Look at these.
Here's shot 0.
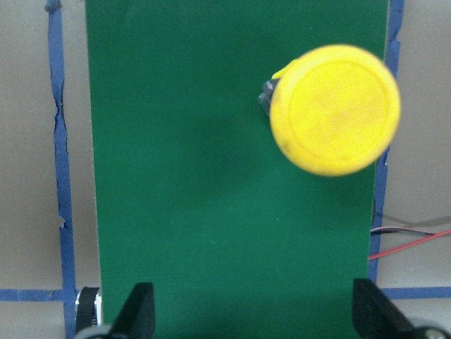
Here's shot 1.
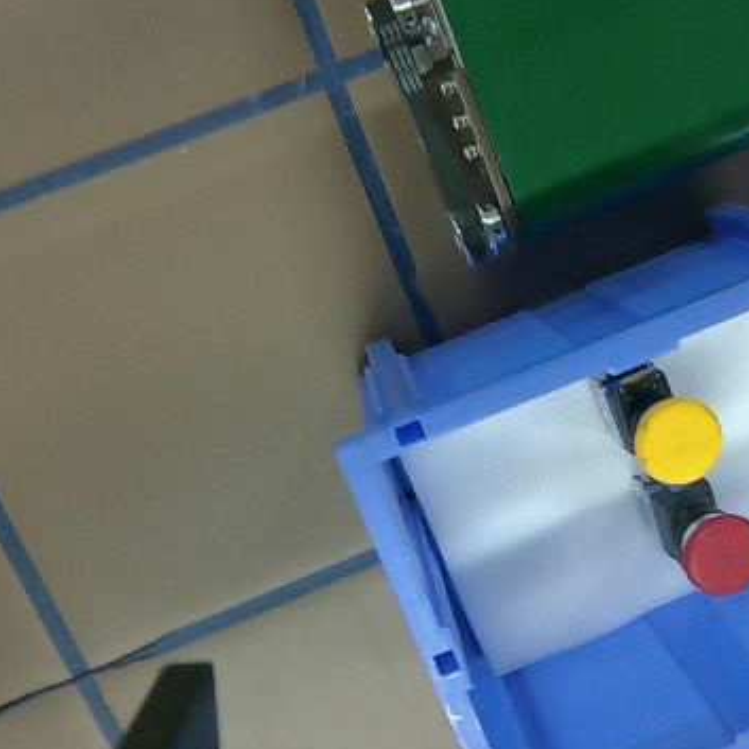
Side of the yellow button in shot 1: right.
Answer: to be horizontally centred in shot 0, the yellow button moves left.
